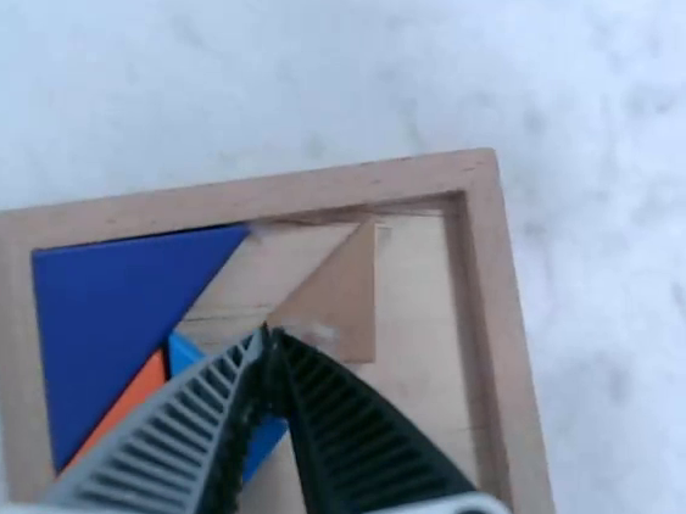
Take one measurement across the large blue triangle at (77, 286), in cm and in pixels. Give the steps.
Real span: about 3.1 cm
Edges: (35, 252), (155, 350)
Span in the image = sqrt((155 - 35)^2 + (350 - 252)^2) = 155 px
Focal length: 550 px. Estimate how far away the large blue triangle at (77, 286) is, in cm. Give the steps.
Depth = focal length * real span / span in the image = 550 * 3.1 / 155 = 11.0 cm
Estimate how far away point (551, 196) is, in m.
0.128
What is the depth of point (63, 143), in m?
0.120
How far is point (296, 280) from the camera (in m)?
0.121
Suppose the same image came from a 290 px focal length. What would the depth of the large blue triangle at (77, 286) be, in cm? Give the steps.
Depth = focal length * real span / span in the image = 290 * 3.1 / 155 = 5.8 cm
